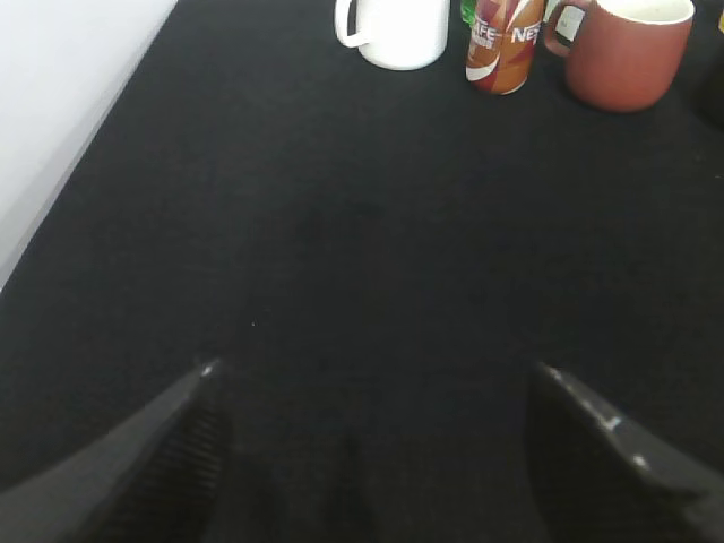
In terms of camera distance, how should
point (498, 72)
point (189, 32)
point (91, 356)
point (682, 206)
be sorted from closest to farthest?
1. point (91, 356)
2. point (682, 206)
3. point (498, 72)
4. point (189, 32)

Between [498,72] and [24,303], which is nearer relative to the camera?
[24,303]

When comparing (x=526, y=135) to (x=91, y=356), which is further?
(x=526, y=135)

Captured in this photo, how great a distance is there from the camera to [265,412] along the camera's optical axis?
30.5 cm

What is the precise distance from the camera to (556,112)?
19.40 inches

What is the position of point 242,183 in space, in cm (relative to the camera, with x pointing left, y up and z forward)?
(9.2, 5.3, 43.0)

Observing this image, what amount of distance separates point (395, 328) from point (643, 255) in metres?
0.180

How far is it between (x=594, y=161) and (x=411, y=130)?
0.491ft

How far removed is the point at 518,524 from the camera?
26.7 centimetres

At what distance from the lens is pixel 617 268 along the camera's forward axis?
37.2 centimetres

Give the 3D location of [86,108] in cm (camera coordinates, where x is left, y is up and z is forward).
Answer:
(25.2, 13.2, 51.2)

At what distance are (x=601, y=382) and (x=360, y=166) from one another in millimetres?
234

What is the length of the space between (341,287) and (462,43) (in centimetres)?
33.8

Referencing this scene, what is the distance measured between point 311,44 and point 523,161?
26.1cm

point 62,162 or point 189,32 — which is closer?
point 62,162

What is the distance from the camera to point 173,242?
0.389 m

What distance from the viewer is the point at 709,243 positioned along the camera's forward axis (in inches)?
15.26

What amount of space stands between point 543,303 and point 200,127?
1.032ft

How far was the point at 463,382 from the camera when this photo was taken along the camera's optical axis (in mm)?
316

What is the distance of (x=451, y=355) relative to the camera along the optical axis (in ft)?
1.076

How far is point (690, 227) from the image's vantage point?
39.8cm

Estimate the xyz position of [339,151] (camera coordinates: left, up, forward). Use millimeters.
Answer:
(18, 84, 456)

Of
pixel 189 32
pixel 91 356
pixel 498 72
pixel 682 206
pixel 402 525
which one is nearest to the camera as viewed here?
pixel 402 525
